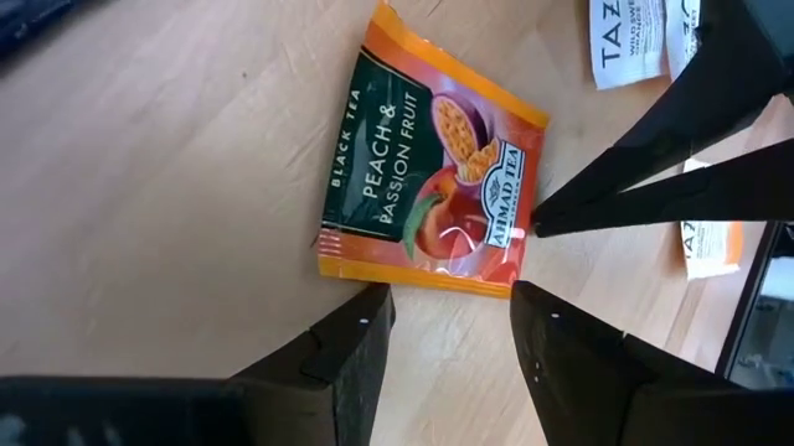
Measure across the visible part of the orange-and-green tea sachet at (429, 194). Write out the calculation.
Actual size ≈ 6.4 cm
Edges: (412, 284), (457, 59)
Size in the image = √((457 - 412)² + (284 - 59)²) = 229 px
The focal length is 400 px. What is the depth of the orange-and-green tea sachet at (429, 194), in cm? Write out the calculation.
Depth = focal length · actual size / size in the image = 400 · 6.4 / 229 = 11.2 cm
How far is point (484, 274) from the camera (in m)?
0.126
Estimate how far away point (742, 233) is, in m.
0.263
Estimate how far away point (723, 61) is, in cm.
10.2
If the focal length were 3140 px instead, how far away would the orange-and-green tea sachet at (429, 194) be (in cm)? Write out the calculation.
Depth = focal length · actual size / size in the image = 3140 · 6.4 / 229 = 87.8 cm
